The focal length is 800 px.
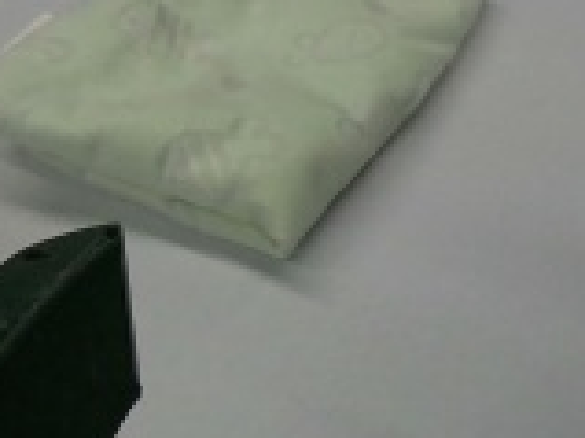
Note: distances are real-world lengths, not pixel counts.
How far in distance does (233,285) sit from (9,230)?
6.6cm

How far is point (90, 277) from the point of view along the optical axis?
0.087 metres

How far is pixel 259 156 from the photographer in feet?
0.639

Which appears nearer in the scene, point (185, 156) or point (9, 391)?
point (9, 391)

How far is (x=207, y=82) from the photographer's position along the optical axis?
22.0 cm

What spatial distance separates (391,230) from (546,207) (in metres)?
0.040

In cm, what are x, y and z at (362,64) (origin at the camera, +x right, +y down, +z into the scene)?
(2.0, -4.3, 22.2)

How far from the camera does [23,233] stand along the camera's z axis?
8.62 inches

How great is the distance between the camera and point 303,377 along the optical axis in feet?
0.573

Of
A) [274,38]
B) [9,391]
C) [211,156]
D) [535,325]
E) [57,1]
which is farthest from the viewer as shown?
[57,1]

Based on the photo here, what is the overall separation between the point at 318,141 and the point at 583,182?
0.231 ft

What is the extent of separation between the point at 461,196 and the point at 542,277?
1.29 inches

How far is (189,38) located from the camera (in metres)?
0.236

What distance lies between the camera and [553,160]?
0.689ft

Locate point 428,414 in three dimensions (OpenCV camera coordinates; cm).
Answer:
(2.8, 4.0, 16.4)

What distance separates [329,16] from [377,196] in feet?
0.209

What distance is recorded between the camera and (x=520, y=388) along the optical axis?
164mm

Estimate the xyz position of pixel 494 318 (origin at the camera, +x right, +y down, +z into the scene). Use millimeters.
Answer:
(46, 22, 177)

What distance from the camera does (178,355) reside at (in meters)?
0.184

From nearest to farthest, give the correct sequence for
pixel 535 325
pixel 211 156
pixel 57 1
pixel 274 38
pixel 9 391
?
pixel 9 391 < pixel 535 325 < pixel 211 156 < pixel 274 38 < pixel 57 1

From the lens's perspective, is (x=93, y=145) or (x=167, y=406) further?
(x=93, y=145)

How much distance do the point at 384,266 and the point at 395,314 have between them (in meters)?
0.015

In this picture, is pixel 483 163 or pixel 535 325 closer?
pixel 535 325
